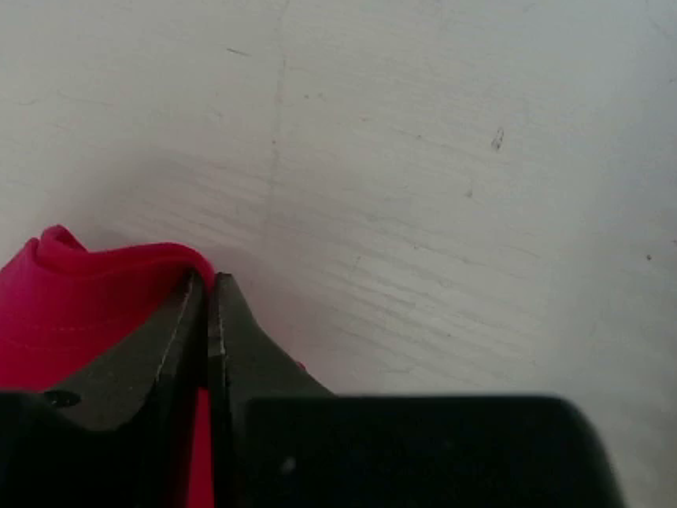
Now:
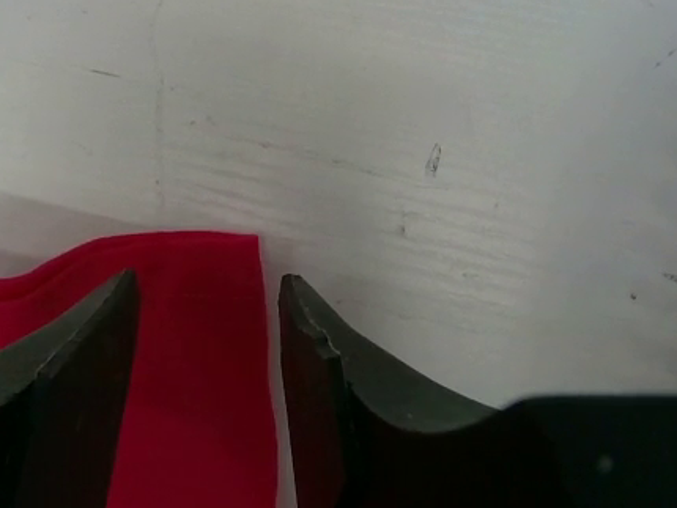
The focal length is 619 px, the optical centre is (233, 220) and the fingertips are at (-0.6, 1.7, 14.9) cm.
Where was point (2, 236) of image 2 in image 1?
[134, 177]
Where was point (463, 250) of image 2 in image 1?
[518, 213]
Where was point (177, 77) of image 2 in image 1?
[296, 61]
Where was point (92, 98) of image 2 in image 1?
[225, 70]
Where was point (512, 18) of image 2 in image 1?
[562, 36]
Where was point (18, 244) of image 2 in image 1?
[148, 184]
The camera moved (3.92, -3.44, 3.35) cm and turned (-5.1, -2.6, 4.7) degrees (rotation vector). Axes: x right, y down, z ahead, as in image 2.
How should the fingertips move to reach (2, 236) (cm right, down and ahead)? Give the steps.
Same point in image 1: (134, 177)
Lens distortion: small
Without the rotation = (134, 177) rotated by (5.1, 2.6, -4.7) degrees = (156, 129)
Disparity in x = 156 - 2 = 154 px
Pixels from centre = 156 - 233 = -77 px
Depth = (focal length * move right - pixels from centre * move ahead) / disparity = (619 * 3.92 - (-77) * 3.35) / 154 = (2426.48 - (-257.95)) / 154 = 2684.43 / 154 = 17.4 cm
Right of the camera = (x - centre x) * depth / focal length = (2 - 233) * 17.4 / 619 = -6.5 cm
Down from the camera = (y - centre y) * depth / focal length = (236 - 220) * 17.4 / 619 = 0.4 cm
From the fingertips = (right, down, depth) - fingertips = (-6.5, 0.4, 17.4) - (-0.6, 1.7, 14.9) = (-5.9, -1.3, 2.5) cm
Is that point where the fingertips would close? no
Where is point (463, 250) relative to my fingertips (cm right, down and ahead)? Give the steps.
Same point in image 1: (518, 213)
Lens distortion: small
Without the rotation = (518, 213) rotated by (5.1, 2.6, -4.7) degrees = (551, 132)
Disparity in y = 132 - 250 = -118 px
Pixels from centre = 132 - 220 = -88 px
Depth = (focal length * move down - pixels from centre * move ahead) / disparity = (619 * (-3.44) - (-88) * 3.35) / (-118) = (-2129.36 - (-294.8)) / (-118) = -1834.56 / (-118) = 15.5 cm
Right of the camera = (x - centre x) * depth / focal length = (463 - 233) * 15.5 / 619 = 5.8 cm
Down from the camera = (y - centre y) * depth / focal length = (250 - 220) * 15.5 / 619 = 0.8 cm
From the fingertips = (right, down, depth) - fingertips = (5.8, 0.8, 15.5) - (-0.6, 1.7, 14.9) = (6.4, -0.9, 0.6) cm
Is that point where the fingertips would close? no
